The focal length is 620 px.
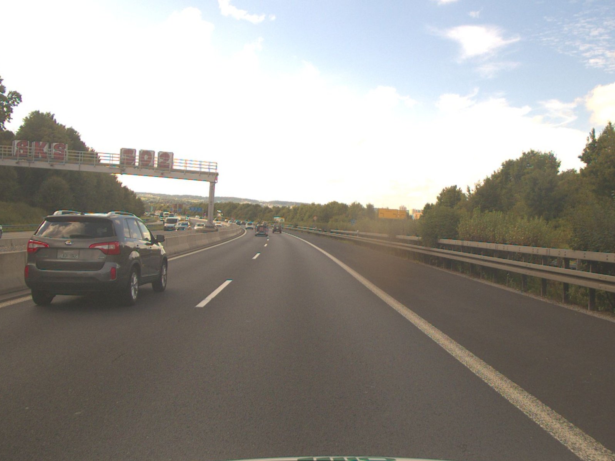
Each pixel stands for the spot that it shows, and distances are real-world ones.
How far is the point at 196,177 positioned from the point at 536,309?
5427 centimetres

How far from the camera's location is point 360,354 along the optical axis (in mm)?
7648

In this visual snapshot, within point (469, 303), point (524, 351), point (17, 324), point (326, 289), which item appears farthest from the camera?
point (326, 289)

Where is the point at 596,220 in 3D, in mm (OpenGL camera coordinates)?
(6289, 202, -13419)

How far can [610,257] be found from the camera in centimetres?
1272

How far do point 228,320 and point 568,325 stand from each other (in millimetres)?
5558

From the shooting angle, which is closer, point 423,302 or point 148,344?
point 148,344

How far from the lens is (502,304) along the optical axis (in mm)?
12941

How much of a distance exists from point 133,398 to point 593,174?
5278 cm

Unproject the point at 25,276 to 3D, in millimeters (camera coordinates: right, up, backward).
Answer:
(-4206, -649, -9317)

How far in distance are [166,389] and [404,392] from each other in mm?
2238

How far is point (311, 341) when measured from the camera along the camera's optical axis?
8.52 metres

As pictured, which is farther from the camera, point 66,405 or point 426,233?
point 426,233

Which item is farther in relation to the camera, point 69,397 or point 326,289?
point 326,289

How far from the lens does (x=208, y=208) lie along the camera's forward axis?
6363cm

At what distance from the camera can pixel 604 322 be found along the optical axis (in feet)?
34.7

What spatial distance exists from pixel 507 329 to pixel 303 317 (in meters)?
3.36

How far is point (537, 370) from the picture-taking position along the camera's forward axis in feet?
22.5

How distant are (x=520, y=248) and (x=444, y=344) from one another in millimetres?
10315

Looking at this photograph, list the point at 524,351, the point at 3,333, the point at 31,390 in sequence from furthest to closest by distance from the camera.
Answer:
1. the point at 3,333
2. the point at 524,351
3. the point at 31,390

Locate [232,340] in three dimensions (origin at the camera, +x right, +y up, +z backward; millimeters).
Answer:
(-1016, -1420, -8397)

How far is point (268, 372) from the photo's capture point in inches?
262

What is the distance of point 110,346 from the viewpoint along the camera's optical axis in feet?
26.1
